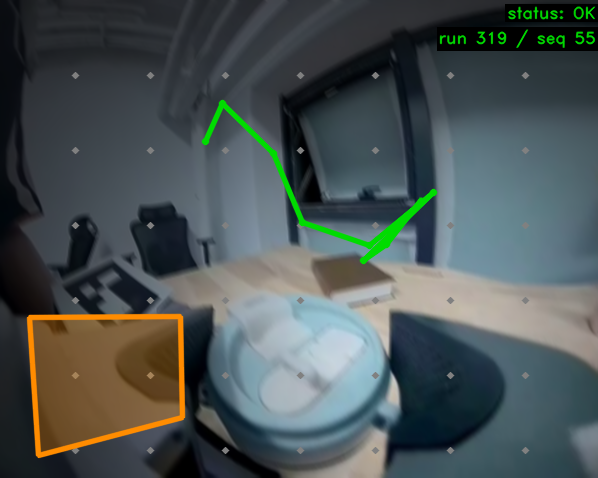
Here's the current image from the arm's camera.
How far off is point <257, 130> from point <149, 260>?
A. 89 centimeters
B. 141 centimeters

B. 141 centimeters

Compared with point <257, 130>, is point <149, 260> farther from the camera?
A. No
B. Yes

B. Yes

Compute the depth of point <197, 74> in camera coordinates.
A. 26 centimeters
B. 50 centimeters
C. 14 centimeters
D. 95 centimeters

D. 95 centimeters

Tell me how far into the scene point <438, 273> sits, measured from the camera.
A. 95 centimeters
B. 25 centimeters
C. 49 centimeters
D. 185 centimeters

C. 49 centimeters

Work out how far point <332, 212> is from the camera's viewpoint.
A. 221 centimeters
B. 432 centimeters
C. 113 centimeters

C. 113 centimeters

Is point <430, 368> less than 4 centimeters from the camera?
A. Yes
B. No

B. No

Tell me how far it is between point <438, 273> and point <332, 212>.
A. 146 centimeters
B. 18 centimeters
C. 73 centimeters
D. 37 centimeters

C. 73 centimeters

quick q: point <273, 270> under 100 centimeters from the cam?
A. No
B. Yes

B. Yes

